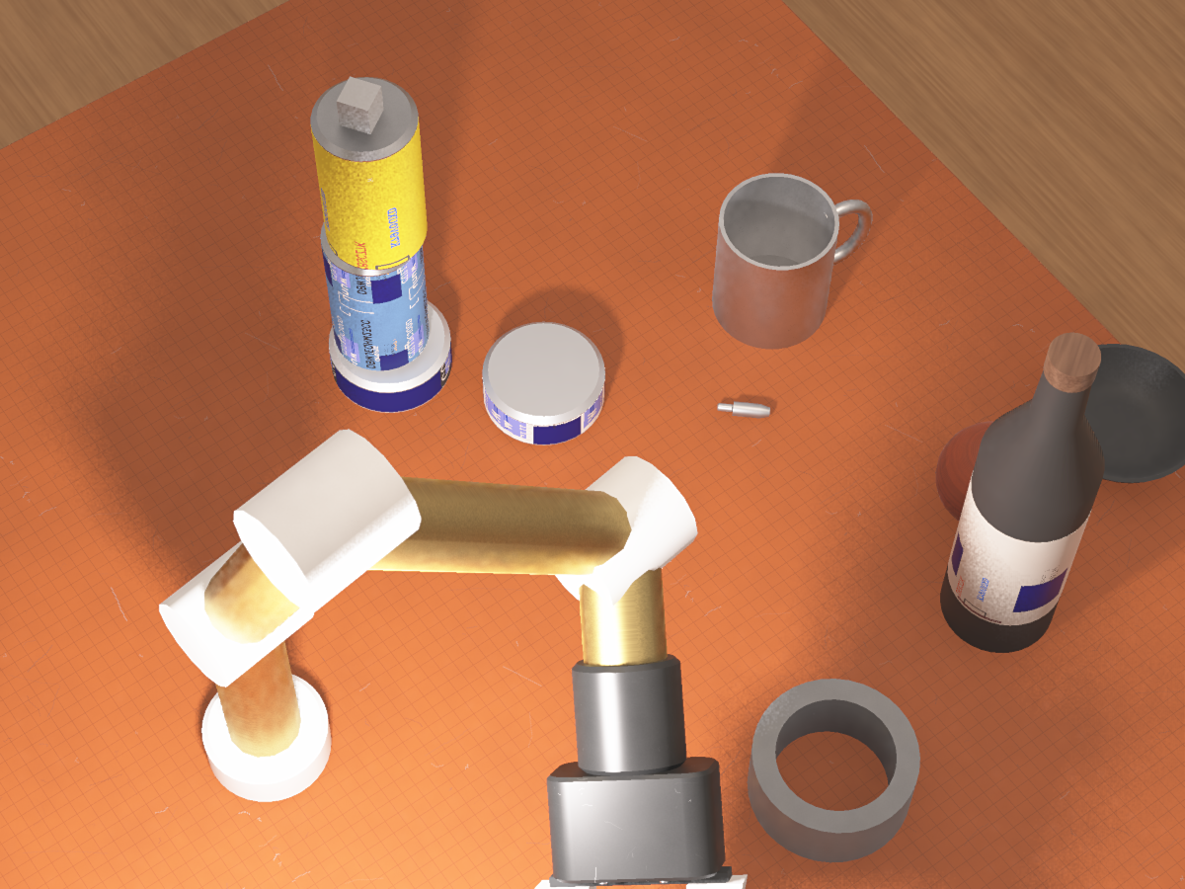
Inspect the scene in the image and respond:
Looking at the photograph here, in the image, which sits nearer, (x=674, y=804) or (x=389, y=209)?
(x=674, y=804)

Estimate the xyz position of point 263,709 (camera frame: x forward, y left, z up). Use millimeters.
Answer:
(1517, 200, -161)

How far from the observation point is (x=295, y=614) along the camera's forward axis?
1.445 meters

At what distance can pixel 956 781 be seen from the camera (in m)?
1.607

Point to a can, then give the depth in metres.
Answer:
(371,180), 1.534 metres

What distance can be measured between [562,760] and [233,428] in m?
0.340

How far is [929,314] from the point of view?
179.6cm

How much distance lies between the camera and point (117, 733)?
1.620 m

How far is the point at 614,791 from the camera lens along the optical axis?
1369 mm

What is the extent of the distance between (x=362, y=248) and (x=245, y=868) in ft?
1.308

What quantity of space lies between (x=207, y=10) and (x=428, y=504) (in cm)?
182.9

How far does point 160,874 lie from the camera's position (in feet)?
5.150

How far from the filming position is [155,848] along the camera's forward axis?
5.179 ft

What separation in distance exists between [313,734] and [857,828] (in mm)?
346

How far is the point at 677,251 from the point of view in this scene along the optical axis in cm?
182.3

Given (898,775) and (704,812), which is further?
(898,775)

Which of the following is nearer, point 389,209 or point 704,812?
point 704,812

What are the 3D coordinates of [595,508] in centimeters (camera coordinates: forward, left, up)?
(134.2, -0.2, -3.4)
